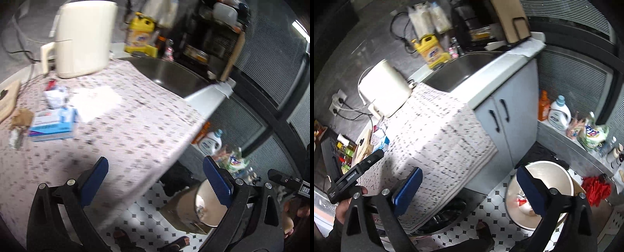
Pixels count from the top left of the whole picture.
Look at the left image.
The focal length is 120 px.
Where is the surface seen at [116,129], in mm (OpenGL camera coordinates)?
(-74, -9, -225)

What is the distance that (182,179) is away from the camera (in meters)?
1.084

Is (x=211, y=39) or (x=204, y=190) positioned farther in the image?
(x=211, y=39)

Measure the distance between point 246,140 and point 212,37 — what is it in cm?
80.8

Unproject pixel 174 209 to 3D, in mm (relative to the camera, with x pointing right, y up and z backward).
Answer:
(124, -542, -611)

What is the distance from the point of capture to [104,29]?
248mm

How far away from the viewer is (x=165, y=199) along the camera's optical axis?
3.113ft

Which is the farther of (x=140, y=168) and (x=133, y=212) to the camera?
(x=133, y=212)

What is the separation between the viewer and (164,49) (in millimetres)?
620

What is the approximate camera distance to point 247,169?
0.719 m

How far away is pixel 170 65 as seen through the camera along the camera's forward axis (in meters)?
0.622

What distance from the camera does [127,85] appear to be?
335 millimetres

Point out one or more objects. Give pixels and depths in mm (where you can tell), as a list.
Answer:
- brown scrap (22, 116)
- crumpled white wrapper (55, 96): 186 mm
- blue-and-white box (52, 124): 161 mm
- cream kettle (83, 37): 220 mm
- speckled cloth (135, 126): 241 mm
- sink (170, 72): 638 mm

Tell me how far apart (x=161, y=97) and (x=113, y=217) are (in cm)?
29.6

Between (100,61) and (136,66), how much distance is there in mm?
261

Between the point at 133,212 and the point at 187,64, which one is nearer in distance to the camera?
the point at 187,64

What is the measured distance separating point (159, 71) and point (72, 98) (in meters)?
0.538

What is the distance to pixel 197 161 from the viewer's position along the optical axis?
1.016 meters
